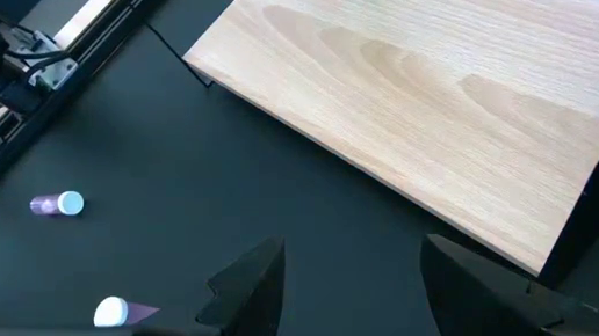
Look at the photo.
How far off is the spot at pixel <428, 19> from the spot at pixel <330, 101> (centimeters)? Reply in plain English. Around 10.8 cm.
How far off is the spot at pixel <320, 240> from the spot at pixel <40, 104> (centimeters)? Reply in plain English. Around 47.8 cm.
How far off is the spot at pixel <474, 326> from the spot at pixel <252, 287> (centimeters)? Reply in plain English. Around 4.6 cm.
